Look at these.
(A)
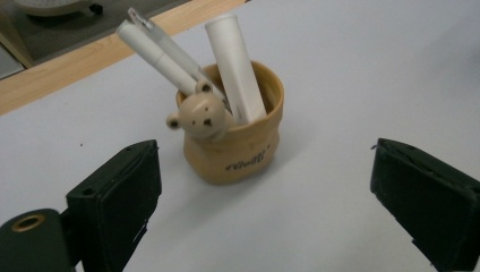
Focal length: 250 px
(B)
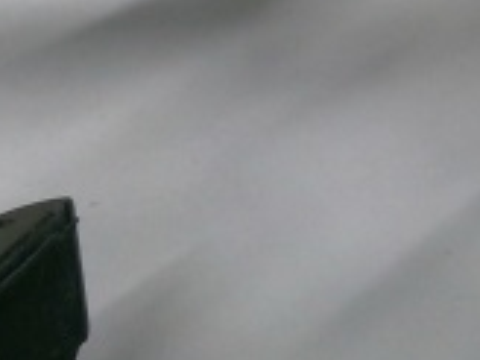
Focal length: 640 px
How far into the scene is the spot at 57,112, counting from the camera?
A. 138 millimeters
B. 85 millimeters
A. 138 millimeters
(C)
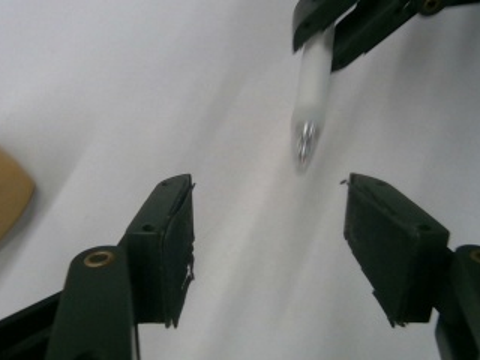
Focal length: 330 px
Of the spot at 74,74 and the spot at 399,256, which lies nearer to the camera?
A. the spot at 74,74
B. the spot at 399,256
B. the spot at 399,256
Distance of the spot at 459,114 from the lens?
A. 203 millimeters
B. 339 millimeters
A. 203 millimeters
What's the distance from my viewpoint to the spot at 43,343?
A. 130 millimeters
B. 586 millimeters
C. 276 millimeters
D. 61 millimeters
D. 61 millimeters
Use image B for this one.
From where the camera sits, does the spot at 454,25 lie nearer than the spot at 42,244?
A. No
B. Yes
A. No
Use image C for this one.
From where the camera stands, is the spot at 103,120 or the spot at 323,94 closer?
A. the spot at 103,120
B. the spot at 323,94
B. the spot at 323,94
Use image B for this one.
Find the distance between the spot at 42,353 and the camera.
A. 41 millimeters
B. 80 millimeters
B. 80 millimeters
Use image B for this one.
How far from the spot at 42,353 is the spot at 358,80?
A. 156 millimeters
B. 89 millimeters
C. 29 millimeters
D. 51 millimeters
B. 89 millimeters
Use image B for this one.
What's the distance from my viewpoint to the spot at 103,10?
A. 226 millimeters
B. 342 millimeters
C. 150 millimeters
C. 150 millimeters
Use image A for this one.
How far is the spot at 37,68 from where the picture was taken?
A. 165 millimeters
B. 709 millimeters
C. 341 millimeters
C. 341 millimeters
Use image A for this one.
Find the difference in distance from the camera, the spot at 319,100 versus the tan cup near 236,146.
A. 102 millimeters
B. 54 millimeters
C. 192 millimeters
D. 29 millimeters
A. 102 millimeters
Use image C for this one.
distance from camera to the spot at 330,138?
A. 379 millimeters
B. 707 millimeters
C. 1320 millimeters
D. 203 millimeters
D. 203 millimeters
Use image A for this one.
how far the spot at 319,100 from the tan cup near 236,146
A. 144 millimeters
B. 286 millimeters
A. 144 millimeters
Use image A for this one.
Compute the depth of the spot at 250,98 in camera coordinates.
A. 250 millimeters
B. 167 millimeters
B. 167 millimeters
